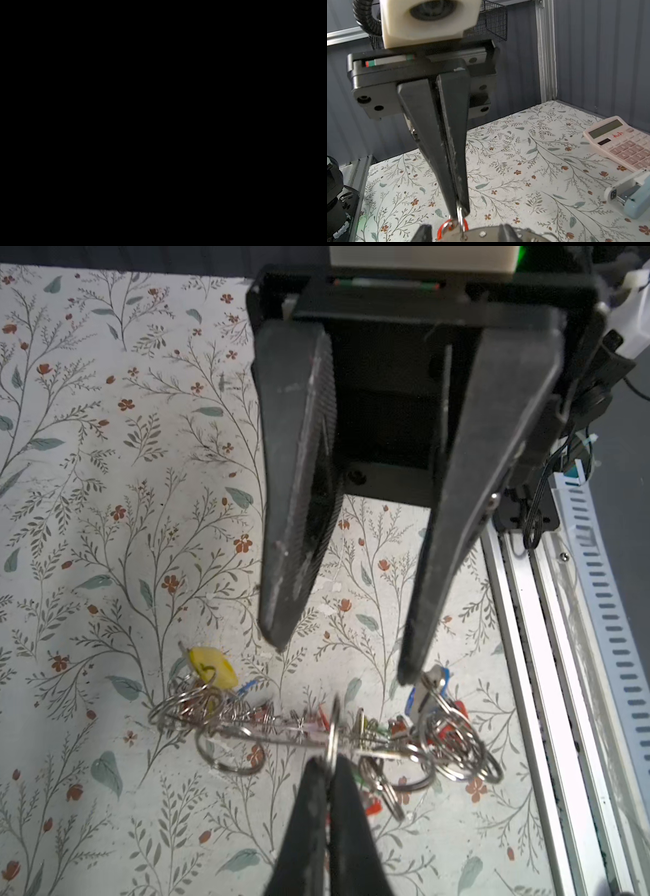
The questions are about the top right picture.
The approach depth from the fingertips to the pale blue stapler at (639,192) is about 0.19 m.
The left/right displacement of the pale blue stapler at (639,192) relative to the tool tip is 0.29 m right.
